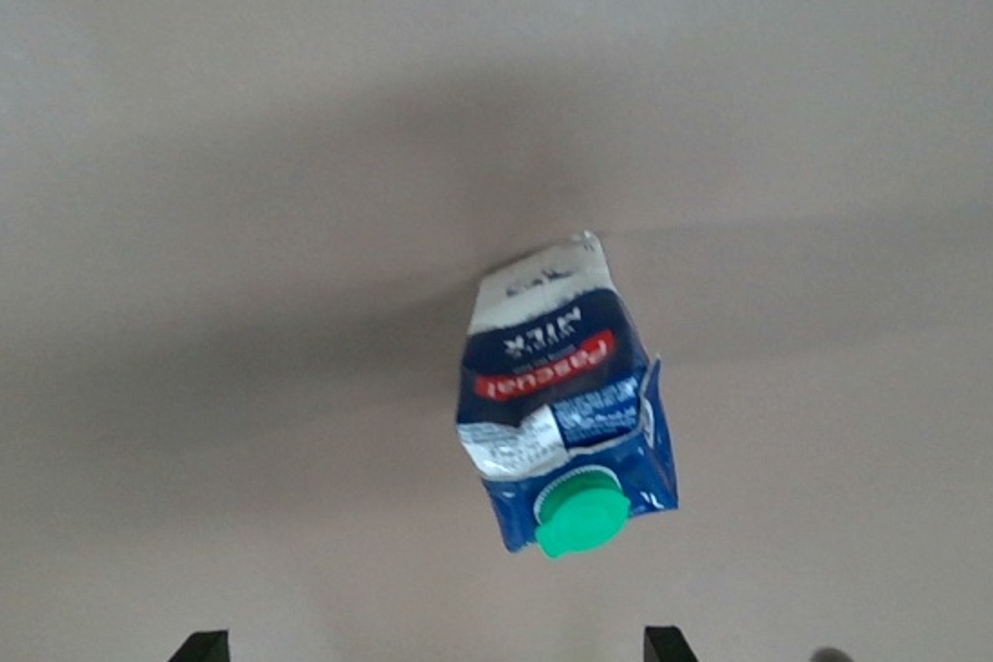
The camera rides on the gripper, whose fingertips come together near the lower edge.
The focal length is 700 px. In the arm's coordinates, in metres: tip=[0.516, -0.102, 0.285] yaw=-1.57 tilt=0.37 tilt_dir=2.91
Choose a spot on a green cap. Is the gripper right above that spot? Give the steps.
Green cap: pixel (585, 507)
Spot straight below the gripper: (475, 414)
Gap right in the image ≈ 0.040 m
Gap up in the image ≈ -0.025 m
Image right, in the arm's axes = (cos(yaw), sin(yaw)) = (cos(-1.57), sin(-1.57)) = (0.001, -1.000)
Image up, in the arm's axes = (-sin(yaw), cos(yaw)) = (1.000, 0.001)
Move = gap right × image right + gap up × image up = 0.040 × (0.001, -1.000) + (-0.025) × (1.000, 0.001) = (-0.025, -0.040) m
Target = tip + move = (0.516, -0.102) + (-0.025, -0.040) = (0.491, -0.142) m
Length of the move = √((-0.025)² + (-0.040)²) = 0.047 m
Lined up (within 0.02 m)? 0.047 ≥ 0.02, so no
